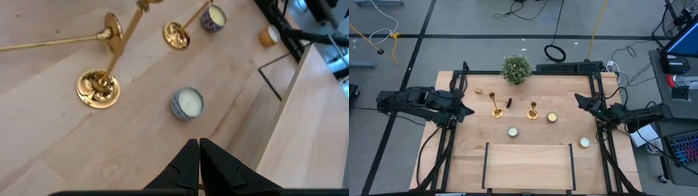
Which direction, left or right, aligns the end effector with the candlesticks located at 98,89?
left
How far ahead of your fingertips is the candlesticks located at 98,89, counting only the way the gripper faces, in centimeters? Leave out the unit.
21.5
